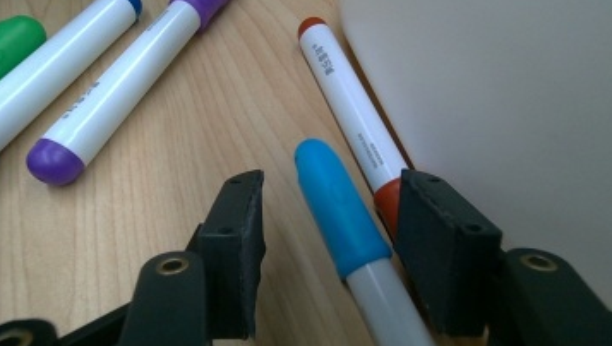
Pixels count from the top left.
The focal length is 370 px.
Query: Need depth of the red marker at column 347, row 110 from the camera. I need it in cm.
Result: 14.1 cm
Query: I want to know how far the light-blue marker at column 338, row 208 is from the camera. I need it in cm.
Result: 11.5 cm
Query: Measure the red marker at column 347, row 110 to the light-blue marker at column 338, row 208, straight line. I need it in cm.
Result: 4.3 cm
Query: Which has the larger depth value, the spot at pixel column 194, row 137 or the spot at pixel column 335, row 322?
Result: the spot at pixel column 194, row 137
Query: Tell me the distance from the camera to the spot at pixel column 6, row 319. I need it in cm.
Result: 9.7 cm
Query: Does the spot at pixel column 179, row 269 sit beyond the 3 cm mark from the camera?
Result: yes
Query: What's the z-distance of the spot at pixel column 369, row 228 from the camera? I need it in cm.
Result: 11.4 cm
